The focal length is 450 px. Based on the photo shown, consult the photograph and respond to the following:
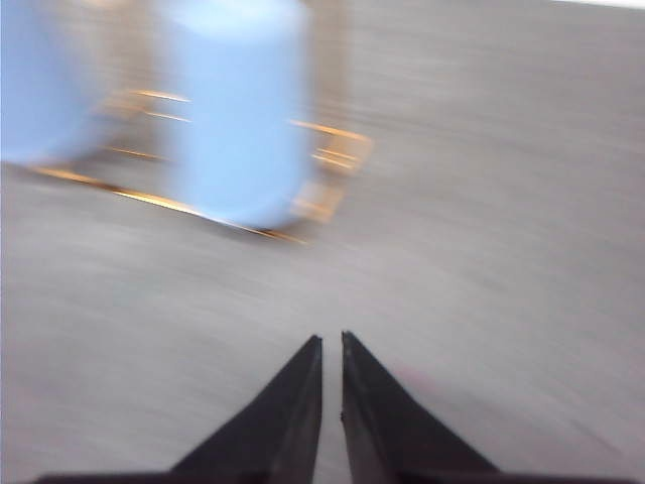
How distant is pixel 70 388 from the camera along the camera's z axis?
0.24 metres

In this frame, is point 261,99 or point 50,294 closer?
point 261,99

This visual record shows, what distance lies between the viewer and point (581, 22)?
0.51 metres

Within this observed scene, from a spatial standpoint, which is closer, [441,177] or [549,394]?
[549,394]

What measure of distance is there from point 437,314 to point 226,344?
0.400 feet

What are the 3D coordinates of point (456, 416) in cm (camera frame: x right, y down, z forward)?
(6.1, 8.7, 22.5)

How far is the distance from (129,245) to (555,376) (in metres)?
0.27

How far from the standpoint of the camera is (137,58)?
48.5 centimetres

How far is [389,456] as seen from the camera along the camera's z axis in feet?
0.23

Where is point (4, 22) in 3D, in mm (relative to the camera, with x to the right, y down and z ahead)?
(-187, -125, 258)

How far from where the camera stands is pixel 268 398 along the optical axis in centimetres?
8.9

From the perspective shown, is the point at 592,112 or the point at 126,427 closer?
the point at 126,427

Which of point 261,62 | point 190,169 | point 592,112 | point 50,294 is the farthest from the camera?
point 592,112

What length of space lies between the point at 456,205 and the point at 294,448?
10.71 inches

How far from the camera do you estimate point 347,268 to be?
0.950 ft

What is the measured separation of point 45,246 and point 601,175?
1.305 ft

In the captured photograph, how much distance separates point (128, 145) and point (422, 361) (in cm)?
29.7

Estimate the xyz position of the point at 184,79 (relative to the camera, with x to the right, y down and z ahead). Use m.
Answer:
(-0.069, -0.077, 0.217)

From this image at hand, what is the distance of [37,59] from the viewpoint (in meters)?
0.28

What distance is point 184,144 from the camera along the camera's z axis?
9.54 inches

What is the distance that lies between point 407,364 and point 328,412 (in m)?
0.05

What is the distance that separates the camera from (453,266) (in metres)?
0.29

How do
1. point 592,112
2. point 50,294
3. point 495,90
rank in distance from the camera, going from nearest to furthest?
point 50,294, point 592,112, point 495,90
